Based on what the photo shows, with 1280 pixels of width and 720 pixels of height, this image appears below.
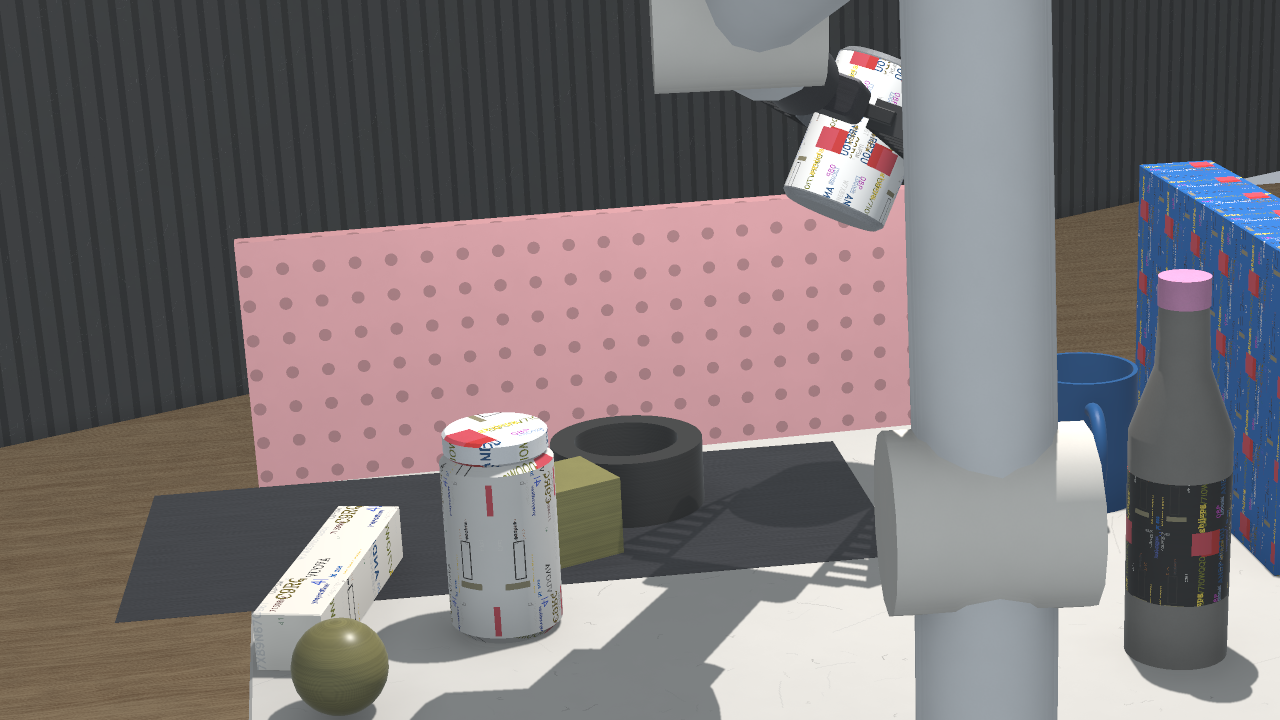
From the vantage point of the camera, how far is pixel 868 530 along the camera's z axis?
1490 mm

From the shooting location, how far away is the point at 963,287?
0.955 meters

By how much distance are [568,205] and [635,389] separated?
3176 millimetres

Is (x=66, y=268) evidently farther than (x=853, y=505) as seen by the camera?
Yes

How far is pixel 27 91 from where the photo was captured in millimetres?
4387

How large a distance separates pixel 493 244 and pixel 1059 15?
424.8cm

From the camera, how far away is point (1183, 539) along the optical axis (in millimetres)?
1230

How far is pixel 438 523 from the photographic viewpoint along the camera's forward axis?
1543mm

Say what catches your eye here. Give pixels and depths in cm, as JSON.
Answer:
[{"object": "bottle", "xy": [1179, 491], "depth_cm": 122.2}, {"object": "can", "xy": [851, 155], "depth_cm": 143.3}]

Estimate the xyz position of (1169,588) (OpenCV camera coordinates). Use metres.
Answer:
(0.307, 0.133, 1.240)

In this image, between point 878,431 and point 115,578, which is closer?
point 878,431

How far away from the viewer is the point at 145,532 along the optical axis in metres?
1.553

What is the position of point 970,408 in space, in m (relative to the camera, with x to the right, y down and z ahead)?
(0.149, 0.022, 0.964)

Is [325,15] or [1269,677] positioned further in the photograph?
[325,15]

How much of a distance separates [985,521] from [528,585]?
0.430 meters

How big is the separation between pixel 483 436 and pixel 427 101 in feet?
12.022

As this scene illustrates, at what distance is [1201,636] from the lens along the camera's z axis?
1248mm

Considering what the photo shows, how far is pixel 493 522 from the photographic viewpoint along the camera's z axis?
130.6cm
